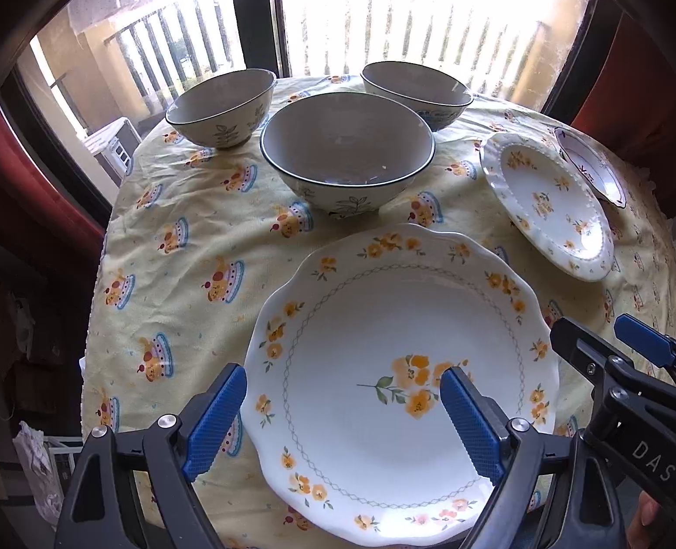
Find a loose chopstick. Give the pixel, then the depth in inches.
I can't tell, because I don't see any loose chopstick.
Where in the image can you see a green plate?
This photo doesn't show any green plate.
Tell me the distance from the viewpoint to the point at (484, 277). Tell me briefly.
7.0in from the camera.
Where in the image do you see a large scalloped plate, and how far from the camera (in inches)?
(382, 337), 7.1in
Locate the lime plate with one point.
I can't spot any lime plate.
Range to the point at (187, 130)? Tell me briefly.
The point at (187, 130) sits about 8.1in away.
